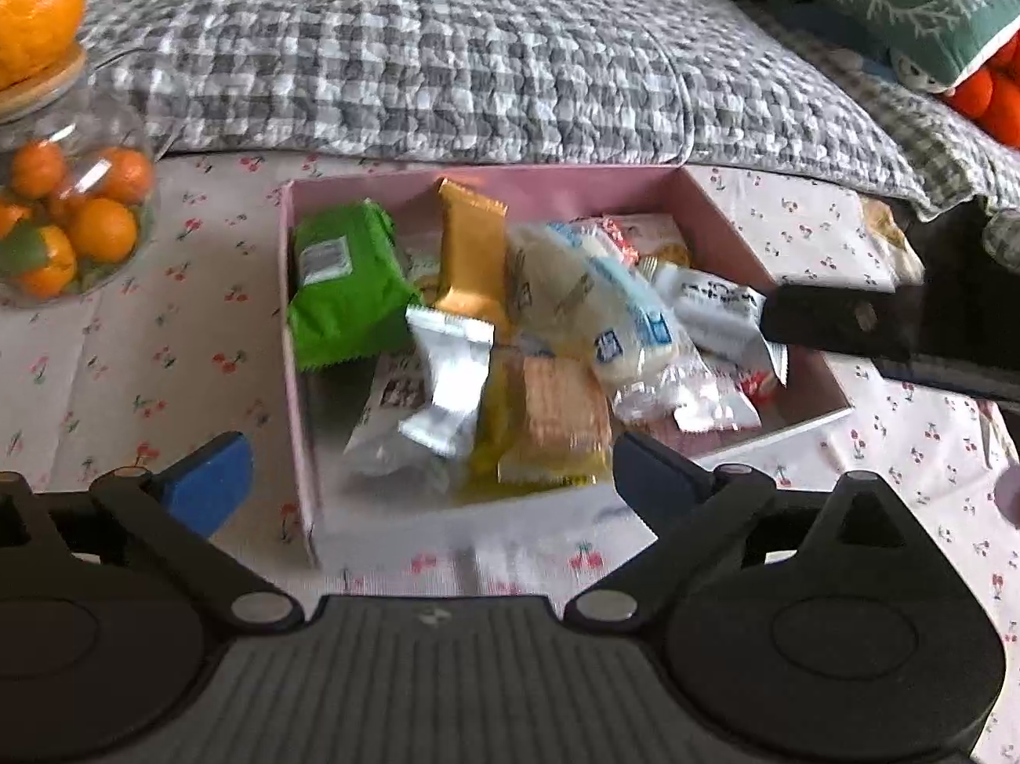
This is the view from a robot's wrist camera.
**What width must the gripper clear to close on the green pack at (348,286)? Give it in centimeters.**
4.7 cm

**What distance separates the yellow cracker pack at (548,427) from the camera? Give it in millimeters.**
207 mm

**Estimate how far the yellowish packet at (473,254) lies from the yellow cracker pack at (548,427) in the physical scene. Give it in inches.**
4.1 in

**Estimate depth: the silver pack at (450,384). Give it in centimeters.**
21.6 cm

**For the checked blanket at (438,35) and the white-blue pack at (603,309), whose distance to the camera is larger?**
the checked blanket

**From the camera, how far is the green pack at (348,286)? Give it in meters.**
0.232 m

